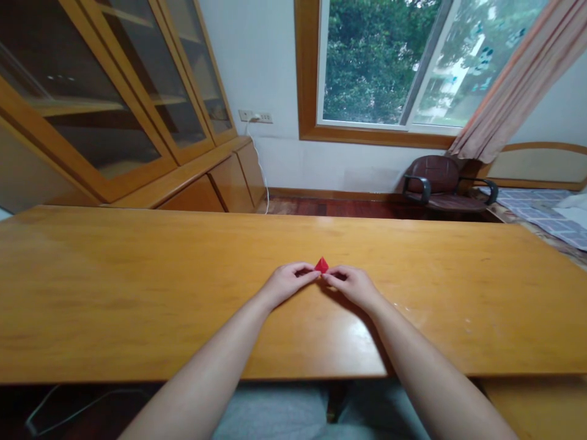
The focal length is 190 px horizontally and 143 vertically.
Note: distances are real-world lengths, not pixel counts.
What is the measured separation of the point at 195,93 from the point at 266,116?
1.700ft

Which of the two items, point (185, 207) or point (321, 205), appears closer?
point (185, 207)

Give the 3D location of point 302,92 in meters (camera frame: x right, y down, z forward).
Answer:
(0.073, -1.181, 1.341)

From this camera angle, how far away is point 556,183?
1277mm

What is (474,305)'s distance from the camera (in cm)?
34.8

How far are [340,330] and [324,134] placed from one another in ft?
5.470

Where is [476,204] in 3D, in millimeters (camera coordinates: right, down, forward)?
(1396, -161, 1221)

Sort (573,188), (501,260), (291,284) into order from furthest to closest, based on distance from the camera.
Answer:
(573,188) → (501,260) → (291,284)

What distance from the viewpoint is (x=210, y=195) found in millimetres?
1120

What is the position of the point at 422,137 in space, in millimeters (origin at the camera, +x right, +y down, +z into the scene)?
(1054, -904, 1384)

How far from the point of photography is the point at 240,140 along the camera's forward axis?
5.004 feet

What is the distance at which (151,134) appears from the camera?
35.27 inches

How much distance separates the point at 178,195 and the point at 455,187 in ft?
6.437

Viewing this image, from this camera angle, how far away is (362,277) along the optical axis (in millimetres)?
365

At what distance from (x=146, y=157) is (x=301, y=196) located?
4.184ft

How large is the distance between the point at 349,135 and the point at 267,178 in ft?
2.934

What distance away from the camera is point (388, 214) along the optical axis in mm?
1764

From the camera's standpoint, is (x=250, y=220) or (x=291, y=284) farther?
(x=250, y=220)

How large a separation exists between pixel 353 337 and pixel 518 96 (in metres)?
2.029

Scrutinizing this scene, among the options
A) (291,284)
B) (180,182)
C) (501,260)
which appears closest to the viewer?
(291,284)

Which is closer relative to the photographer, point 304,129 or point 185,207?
point 185,207

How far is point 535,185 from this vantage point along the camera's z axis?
1338mm

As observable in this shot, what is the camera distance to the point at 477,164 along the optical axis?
1327mm
